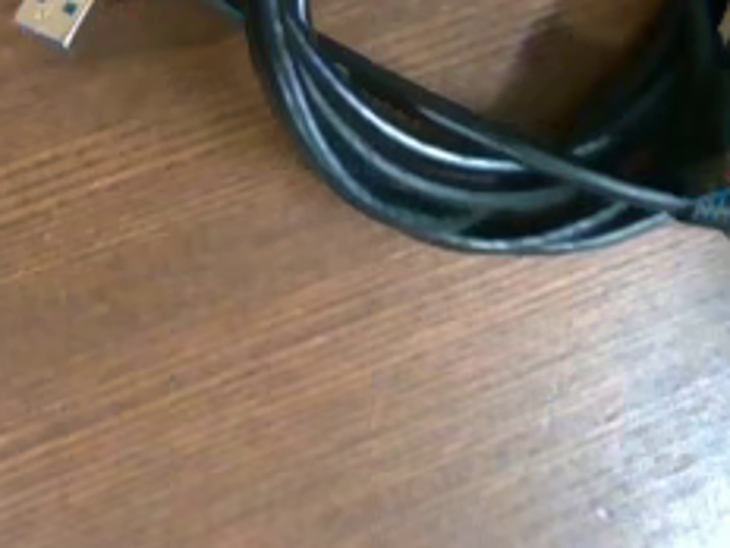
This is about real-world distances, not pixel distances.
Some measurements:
Can you estimate how far pixel (x=473, y=159) is from pixel (x=149, y=313)?
Answer:
7.1 cm
Distance of pixel (x=149, y=313) from the lens?
Answer:
20.5 cm
Give me the range from the camera to pixel (x=473, y=159).
Answer:
19.3 cm
As seen in the photo, which lies farther from the camera: pixel (x=92, y=159) or pixel (x=275, y=17)?
Answer:
pixel (x=92, y=159)
Pixel (x=67, y=360) — depth?
Answer:
20.3 cm
Please compute the straight-line distance between pixel (x=275, y=17) and pixel (x=92, y=159).
Answer:
5.1 cm
Does the gap between the lens and pixel (x=303, y=89) exceed 7 cm? Reply YES or NO.
Answer:
YES
